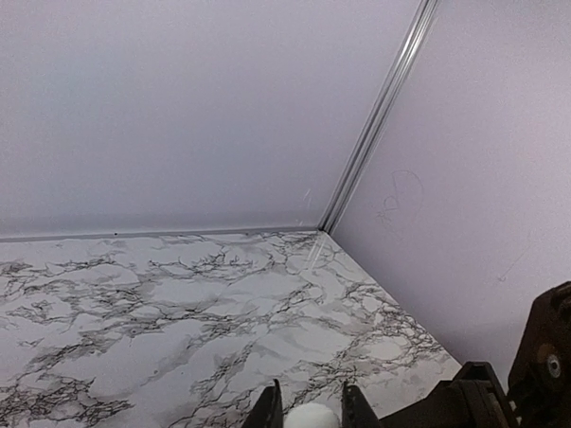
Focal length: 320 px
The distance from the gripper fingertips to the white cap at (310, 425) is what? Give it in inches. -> 0.7 in
